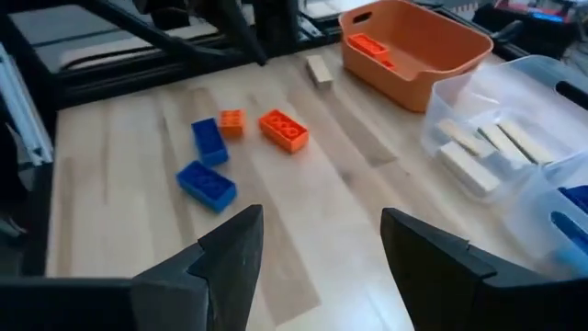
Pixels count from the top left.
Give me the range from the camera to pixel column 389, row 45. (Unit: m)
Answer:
~0.553 m
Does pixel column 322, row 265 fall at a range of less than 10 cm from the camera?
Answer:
no
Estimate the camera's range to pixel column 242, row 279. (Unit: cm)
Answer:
~8.0 cm
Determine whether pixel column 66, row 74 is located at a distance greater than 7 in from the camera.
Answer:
yes
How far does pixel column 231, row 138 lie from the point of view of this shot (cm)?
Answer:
~40.7 cm
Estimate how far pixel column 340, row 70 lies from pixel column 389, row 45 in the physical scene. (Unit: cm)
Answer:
~12.0 cm
